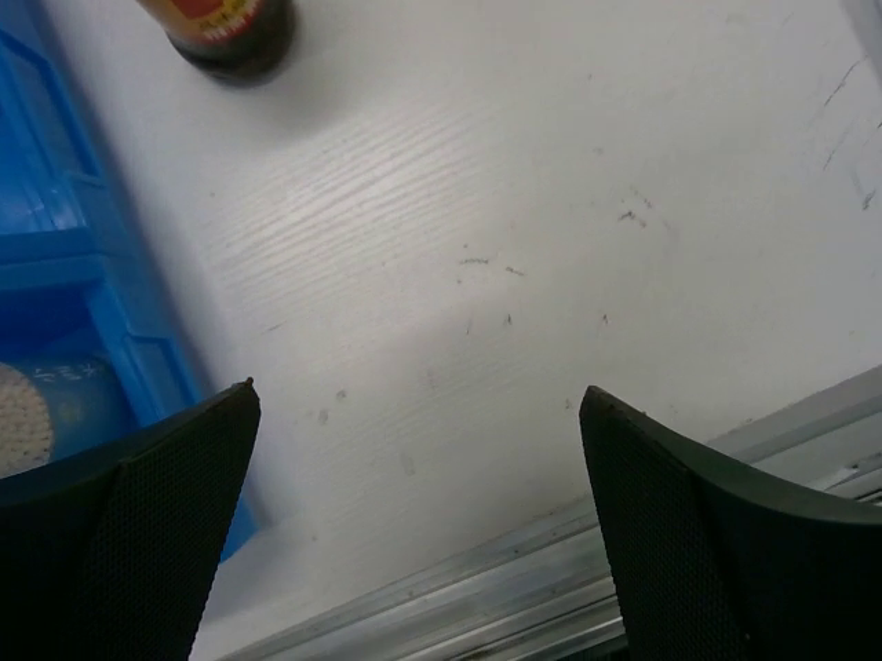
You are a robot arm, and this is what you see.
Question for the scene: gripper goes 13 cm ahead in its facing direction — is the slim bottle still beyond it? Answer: Yes.
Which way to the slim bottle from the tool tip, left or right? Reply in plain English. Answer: From the hand's current position, the slim bottle is to the left.
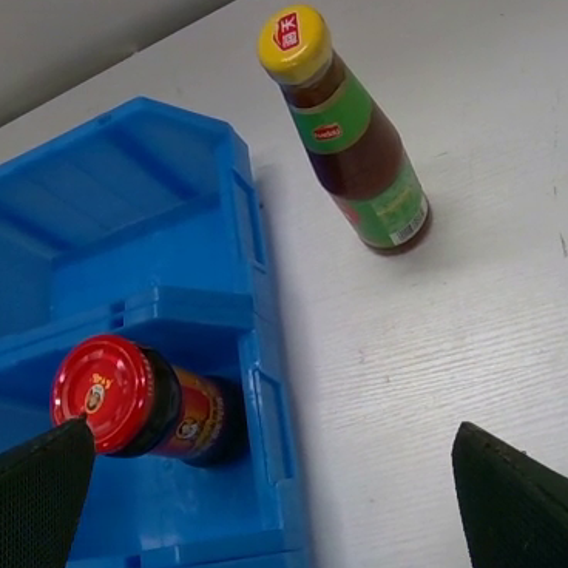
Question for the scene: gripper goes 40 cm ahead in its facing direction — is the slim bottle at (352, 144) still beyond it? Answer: No.
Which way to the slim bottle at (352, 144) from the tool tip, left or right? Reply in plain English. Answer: From the hand's current position, the slim bottle at (352, 144) is to the right.
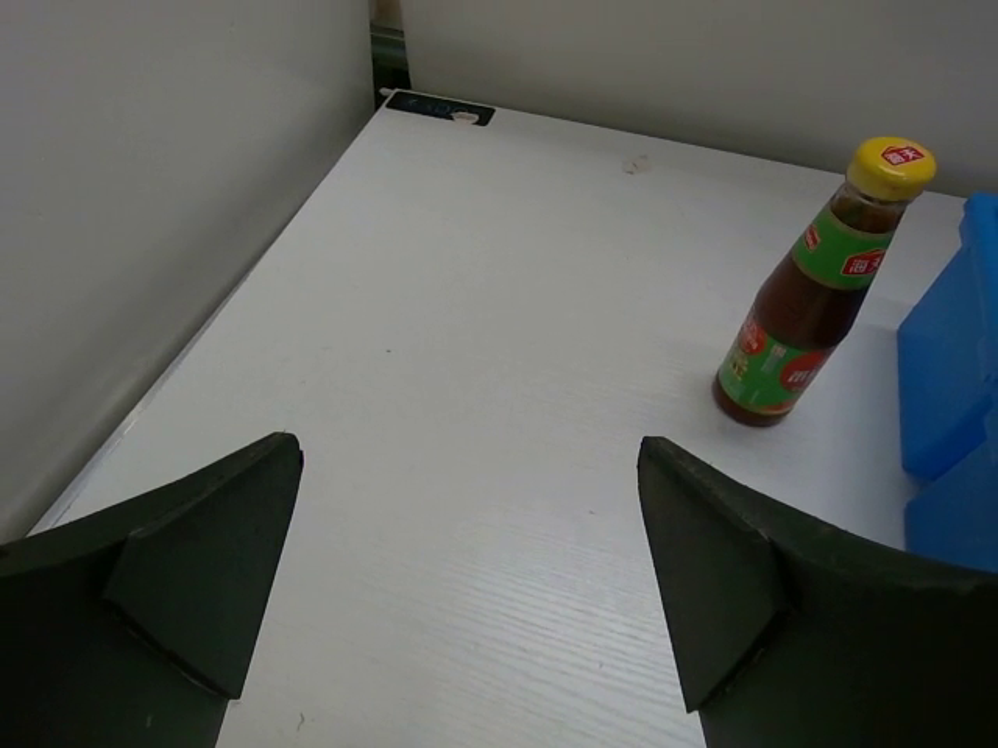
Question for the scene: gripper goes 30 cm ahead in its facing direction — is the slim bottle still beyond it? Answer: No.
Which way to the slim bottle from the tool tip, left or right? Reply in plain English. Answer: From the hand's current position, the slim bottle is to the right.
